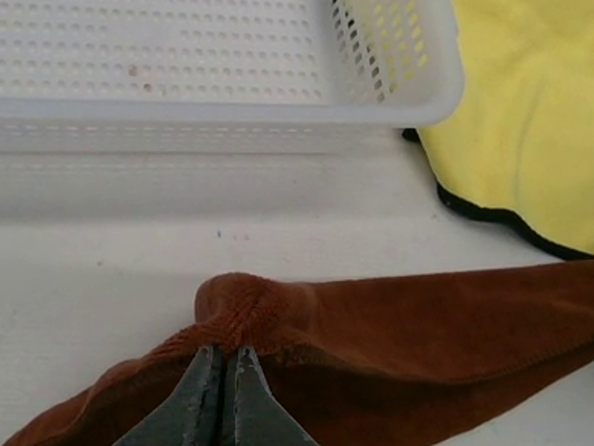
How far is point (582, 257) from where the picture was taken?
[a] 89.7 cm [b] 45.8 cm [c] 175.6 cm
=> [b] 45.8 cm
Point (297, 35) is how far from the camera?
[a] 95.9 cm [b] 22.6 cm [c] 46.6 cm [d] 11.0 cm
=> [c] 46.6 cm
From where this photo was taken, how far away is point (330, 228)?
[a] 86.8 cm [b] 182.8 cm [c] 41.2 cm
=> [c] 41.2 cm
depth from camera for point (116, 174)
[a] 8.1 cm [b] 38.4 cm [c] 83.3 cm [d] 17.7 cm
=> [b] 38.4 cm
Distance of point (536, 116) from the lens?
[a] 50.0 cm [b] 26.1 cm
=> [a] 50.0 cm
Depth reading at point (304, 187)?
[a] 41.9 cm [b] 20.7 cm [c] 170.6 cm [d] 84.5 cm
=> [a] 41.9 cm
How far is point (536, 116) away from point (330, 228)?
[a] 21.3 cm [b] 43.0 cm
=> [a] 21.3 cm
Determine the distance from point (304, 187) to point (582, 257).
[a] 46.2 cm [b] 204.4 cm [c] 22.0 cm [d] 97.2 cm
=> [c] 22.0 cm
